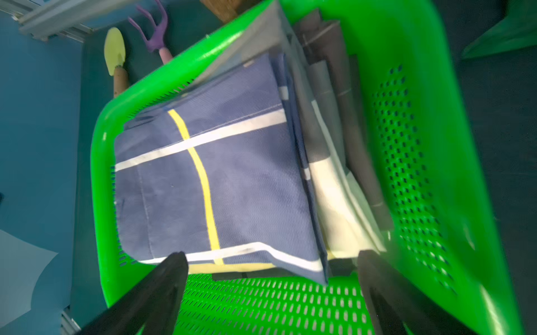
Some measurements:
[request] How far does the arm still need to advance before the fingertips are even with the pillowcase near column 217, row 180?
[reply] 0.080 meters
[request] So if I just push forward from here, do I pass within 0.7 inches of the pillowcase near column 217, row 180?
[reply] No
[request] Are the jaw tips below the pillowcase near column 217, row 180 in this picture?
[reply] Yes
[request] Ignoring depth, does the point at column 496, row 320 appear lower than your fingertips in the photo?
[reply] Yes
